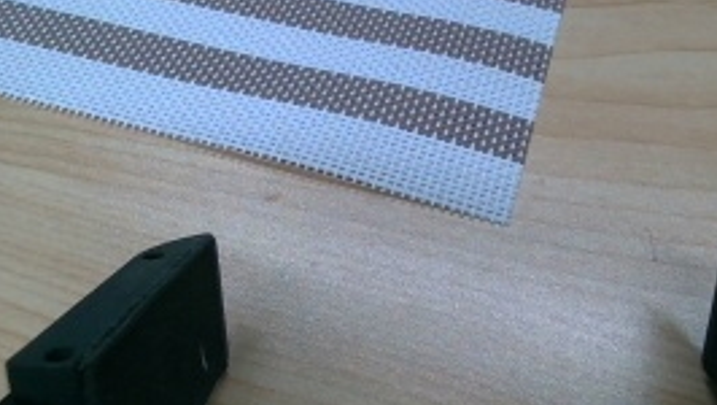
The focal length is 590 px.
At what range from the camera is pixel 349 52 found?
136mm

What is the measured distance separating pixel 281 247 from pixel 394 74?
47 mm

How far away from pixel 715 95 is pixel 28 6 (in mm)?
162

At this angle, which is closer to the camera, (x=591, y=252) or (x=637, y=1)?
(x=591, y=252)

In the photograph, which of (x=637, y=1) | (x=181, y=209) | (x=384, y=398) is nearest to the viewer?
(x=384, y=398)

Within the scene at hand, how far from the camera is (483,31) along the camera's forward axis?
13.6 cm

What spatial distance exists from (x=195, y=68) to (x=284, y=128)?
0.090 ft

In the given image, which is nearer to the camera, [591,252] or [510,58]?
[591,252]

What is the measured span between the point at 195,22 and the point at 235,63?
17 mm

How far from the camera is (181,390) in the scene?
0.076m

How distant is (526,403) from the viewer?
0.093 m

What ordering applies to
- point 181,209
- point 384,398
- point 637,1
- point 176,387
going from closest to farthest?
point 176,387 → point 384,398 → point 181,209 → point 637,1

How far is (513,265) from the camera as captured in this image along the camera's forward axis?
10.6cm

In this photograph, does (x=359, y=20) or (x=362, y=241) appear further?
(x=359, y=20)

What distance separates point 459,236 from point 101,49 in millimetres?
94

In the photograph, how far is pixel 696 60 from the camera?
0.128 metres

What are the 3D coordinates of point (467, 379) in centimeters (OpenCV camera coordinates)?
(1.8, 3.0, 9.6)

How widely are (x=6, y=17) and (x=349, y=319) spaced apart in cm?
11.4

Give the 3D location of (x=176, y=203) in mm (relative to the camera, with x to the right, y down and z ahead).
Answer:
(-35, 0, 119)

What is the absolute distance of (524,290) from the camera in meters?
0.103

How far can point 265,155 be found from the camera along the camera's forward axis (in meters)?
0.123

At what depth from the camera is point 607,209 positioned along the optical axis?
110 millimetres

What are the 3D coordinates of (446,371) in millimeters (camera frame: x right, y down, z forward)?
(15, 29, 97)
